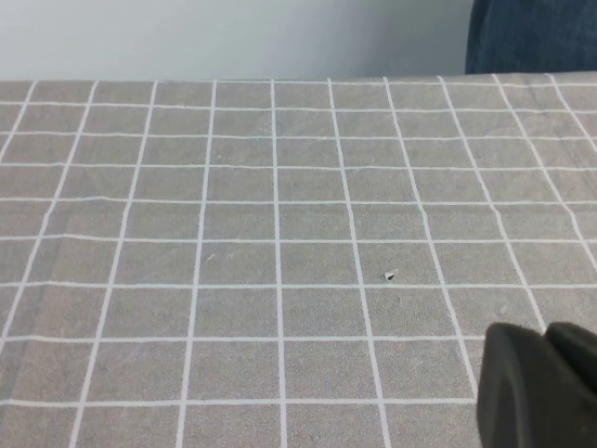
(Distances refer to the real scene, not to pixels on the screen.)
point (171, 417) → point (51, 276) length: 12.6 centimetres
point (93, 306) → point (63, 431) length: 7.7 centimetres
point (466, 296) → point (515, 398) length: 29.3 centimetres
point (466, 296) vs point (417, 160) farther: Point (417, 160)
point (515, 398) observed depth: 8.8 centimetres
